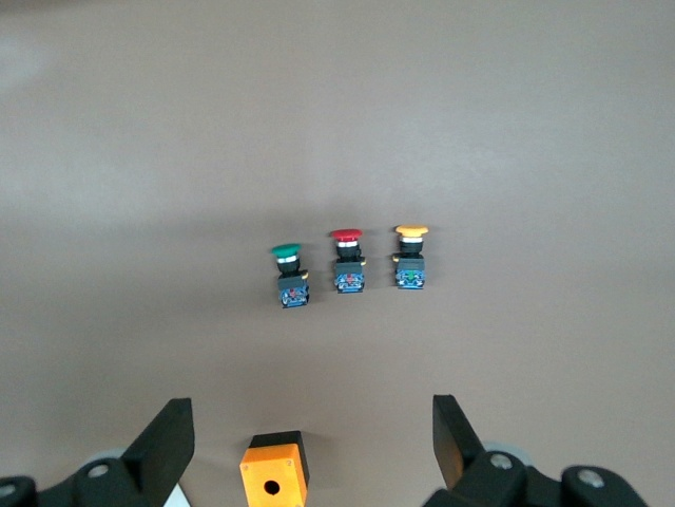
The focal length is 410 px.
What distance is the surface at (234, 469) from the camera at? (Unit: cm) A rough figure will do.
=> 60 centimetres
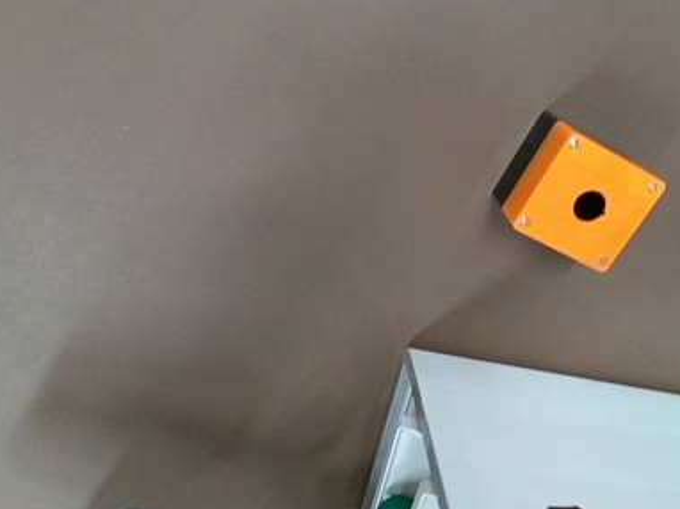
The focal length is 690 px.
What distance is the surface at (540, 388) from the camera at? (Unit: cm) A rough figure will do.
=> 53 centimetres
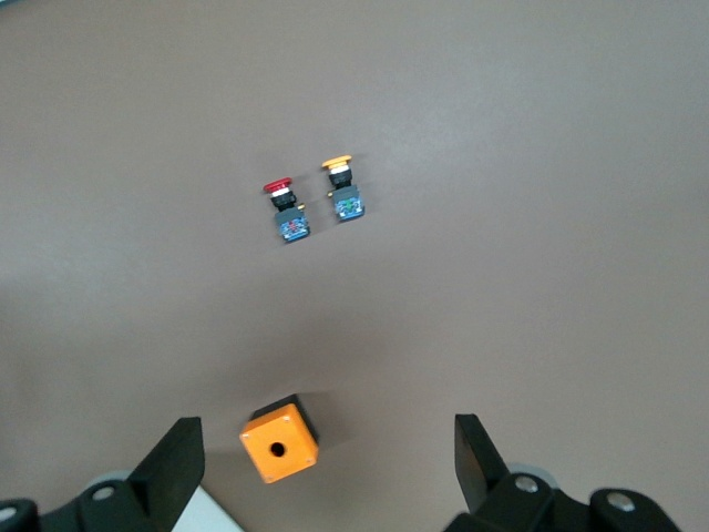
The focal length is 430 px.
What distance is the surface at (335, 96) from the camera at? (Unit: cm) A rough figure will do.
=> 54 centimetres
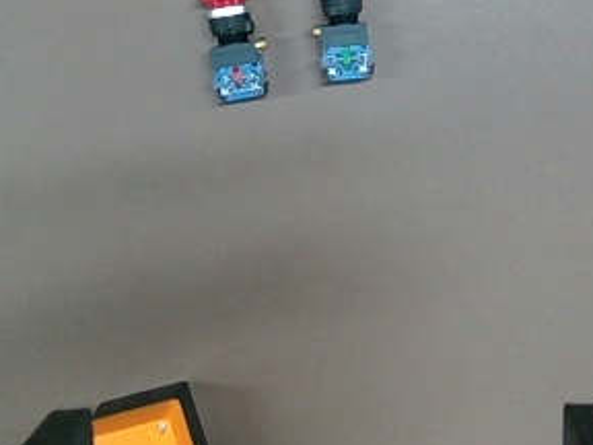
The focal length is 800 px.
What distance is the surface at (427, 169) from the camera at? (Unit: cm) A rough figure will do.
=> 58 centimetres
